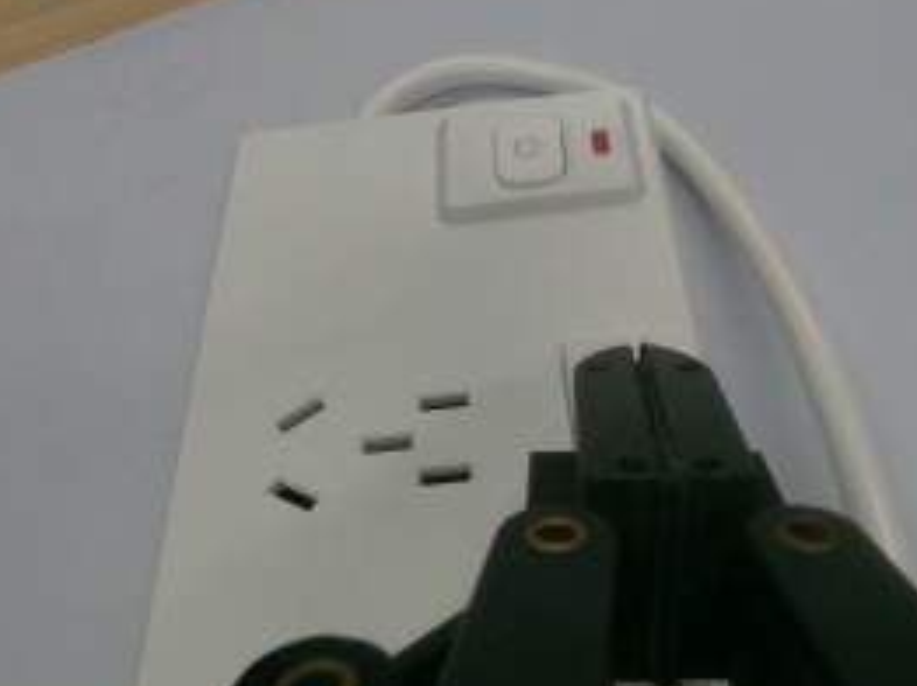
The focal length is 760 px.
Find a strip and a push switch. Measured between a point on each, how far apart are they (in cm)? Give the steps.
Strip: at (337, 334), depth ≈ 13.1 cm
Push switch: at (523, 159), depth ≈ 14.4 cm
Difference in the image plane ≈ 4.6 cm
Depth difference = 14.4 − 13.1 = 1.3 cm
Straight-line distance = √(difference in the image plane² + depth difference²) = √(4.6² + 1.3²) = 4.8 cm
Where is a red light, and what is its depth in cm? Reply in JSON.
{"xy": [603, 141], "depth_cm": 14.6}
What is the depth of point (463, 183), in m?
0.143
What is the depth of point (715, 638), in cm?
7.8
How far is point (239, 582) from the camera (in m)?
0.110
